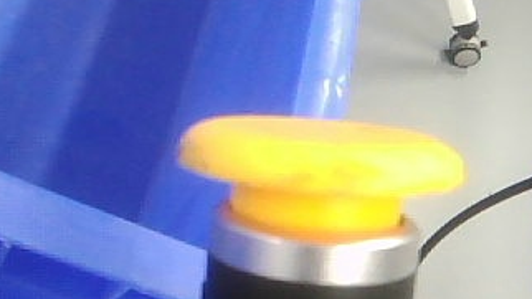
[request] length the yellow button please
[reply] roughly 3.3 centimetres
